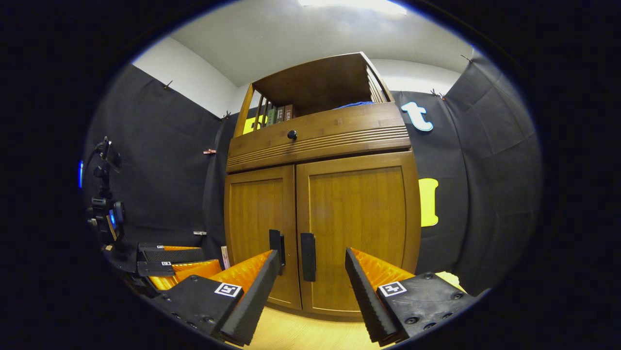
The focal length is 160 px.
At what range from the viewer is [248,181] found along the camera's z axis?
1.403ft

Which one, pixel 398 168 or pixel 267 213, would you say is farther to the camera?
pixel 267 213

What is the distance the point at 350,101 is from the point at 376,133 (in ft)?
2.011

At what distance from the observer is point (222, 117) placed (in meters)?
1.165

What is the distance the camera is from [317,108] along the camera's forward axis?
82.6 centimetres

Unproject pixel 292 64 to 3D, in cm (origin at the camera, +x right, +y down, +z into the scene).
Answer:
(-25.4, -170.5, 152.5)

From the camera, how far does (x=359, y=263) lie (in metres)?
0.107

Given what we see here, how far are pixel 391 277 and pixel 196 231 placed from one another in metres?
1.208

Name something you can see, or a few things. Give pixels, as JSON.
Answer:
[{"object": "blue cloth", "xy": [356, 103]}]

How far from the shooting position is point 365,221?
0.291m

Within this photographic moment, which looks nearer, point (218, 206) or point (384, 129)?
point (384, 129)

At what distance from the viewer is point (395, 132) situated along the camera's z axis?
30.2cm

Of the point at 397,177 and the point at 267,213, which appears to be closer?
the point at 397,177

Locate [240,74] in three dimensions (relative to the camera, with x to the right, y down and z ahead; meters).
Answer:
(-1.001, -1.660, 1.549)

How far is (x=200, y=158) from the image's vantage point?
0.951m

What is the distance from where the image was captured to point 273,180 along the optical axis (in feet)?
1.299

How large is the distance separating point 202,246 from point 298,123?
115.3 centimetres

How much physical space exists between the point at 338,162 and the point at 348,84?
0.604 meters
